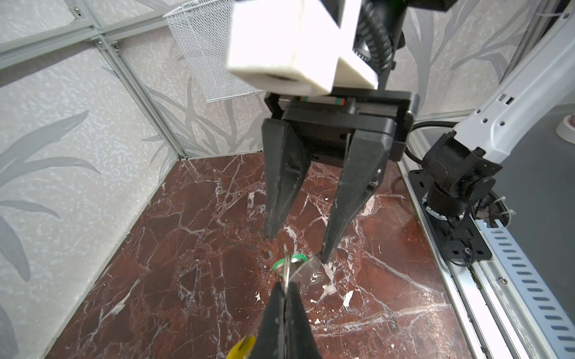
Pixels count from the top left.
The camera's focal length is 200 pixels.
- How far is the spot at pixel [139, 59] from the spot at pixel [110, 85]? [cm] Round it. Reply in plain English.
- Straight-line distance, the spot at pixel [139, 59] to the spot at pixel [110, 85]: 10 cm.
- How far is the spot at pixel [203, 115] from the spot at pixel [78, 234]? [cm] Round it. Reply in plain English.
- Straight-line distance, the spot at pixel [203, 115] to the spot at pixel [78, 234]: 44 cm.
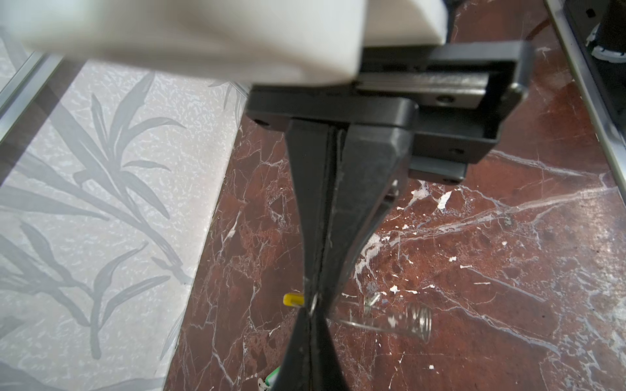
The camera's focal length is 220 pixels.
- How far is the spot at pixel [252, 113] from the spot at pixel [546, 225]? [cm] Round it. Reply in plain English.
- Straight-line distance, the spot at pixel [252, 113] to the spot at pixel [546, 225]: 32 cm.
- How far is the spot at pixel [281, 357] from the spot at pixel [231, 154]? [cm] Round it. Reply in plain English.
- Straight-line distance, the spot at pixel [281, 357] to the spot at pixel [231, 154]: 52 cm.
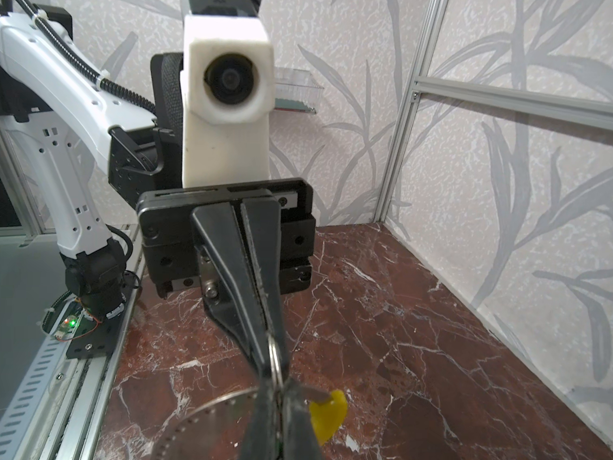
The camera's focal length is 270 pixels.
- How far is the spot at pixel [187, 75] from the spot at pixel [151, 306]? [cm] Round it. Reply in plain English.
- Straight-line distance, the spot at pixel [187, 75] to the spot at pixel [151, 306]: 53 cm.
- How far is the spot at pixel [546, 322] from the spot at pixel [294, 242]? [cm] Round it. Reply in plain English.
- Straight-line distance, the spot at pixel [546, 322] to the spot at pixel [294, 242]: 60 cm.
